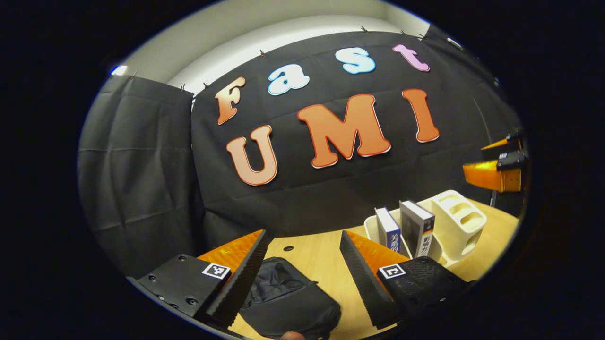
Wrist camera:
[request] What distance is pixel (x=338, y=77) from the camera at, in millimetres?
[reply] Pixel (x=338, y=77) sits about 627 mm away.
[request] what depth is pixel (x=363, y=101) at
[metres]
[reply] The depth is 0.609 m.
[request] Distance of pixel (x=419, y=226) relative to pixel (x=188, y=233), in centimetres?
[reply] approx 112.8 cm
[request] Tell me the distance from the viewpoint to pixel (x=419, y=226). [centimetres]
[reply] The depth is 24.8 cm.
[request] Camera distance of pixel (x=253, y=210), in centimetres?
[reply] Approximately 88.1 cm.
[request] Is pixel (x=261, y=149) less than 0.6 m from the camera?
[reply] No.
